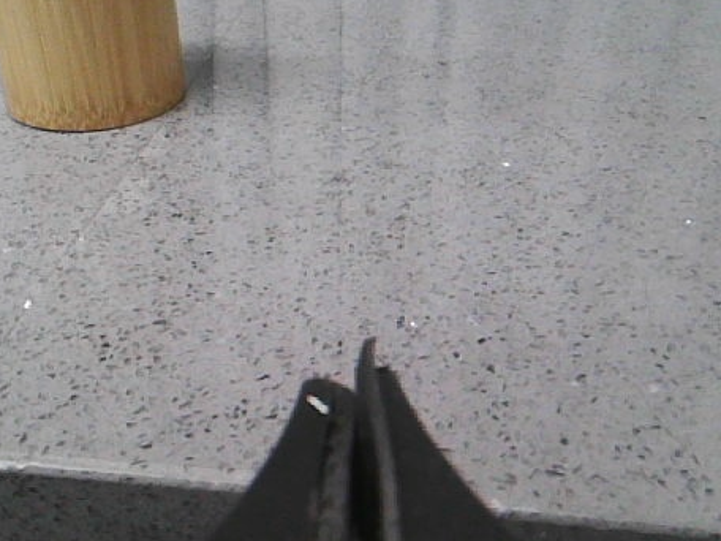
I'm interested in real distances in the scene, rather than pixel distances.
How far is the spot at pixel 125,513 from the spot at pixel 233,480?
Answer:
1.1 inches.
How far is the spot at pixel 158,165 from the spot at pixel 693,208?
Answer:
7.9 inches.
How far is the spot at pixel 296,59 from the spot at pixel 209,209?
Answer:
6.2 inches.
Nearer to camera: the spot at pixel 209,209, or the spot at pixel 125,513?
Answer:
The spot at pixel 125,513.
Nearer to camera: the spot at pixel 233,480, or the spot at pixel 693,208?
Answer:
The spot at pixel 233,480.
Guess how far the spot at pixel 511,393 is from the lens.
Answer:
8.1 inches.
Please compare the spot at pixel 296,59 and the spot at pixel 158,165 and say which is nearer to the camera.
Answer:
The spot at pixel 158,165.
